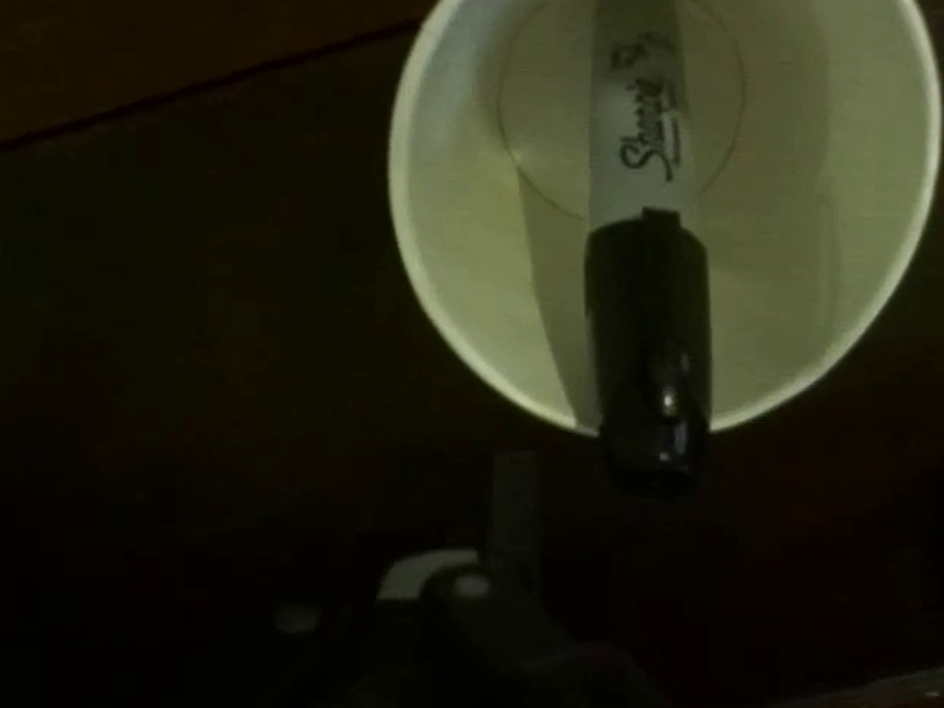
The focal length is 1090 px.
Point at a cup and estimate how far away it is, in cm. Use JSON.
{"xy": [802, 24], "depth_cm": 20.5}
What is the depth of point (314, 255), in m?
0.290
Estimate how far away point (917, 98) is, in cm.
16.8
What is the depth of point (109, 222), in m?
0.287
